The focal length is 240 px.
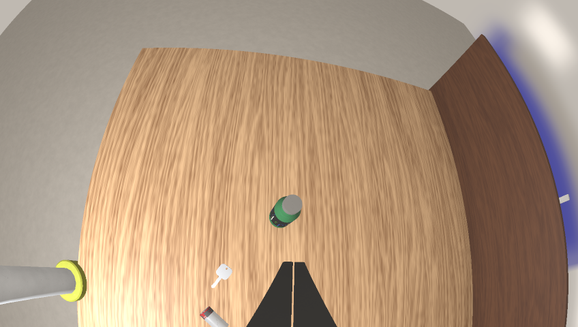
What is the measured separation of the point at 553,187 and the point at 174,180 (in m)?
0.856

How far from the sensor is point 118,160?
435 millimetres

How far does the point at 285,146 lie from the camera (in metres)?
0.534

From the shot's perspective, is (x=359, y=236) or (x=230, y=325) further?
(x=359, y=236)

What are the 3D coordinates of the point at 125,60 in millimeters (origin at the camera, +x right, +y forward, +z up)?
(-1342, 1504, 843)

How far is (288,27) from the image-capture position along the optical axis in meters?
2.005

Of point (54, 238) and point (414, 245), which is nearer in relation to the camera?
point (414, 245)

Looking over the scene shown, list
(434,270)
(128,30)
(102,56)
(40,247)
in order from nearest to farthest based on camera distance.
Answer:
(434,270) → (40,247) → (102,56) → (128,30)

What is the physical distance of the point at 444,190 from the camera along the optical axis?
590 mm

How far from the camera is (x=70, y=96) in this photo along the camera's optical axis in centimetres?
127.8

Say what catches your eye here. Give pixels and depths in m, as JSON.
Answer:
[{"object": "battery", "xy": [213, 318], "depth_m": 0.342}, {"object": "bottle", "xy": [285, 210], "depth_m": 0.360}, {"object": "key", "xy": [222, 274], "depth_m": 0.398}]

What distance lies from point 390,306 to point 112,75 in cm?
216.1

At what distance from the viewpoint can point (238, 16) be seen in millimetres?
1946

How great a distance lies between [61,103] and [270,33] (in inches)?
75.54

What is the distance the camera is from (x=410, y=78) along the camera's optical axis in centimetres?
211.0

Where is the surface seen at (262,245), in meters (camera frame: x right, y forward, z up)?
(-0.051, 0.439, -0.159)

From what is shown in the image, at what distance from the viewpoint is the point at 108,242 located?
1.199 feet

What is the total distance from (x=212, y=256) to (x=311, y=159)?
297 millimetres
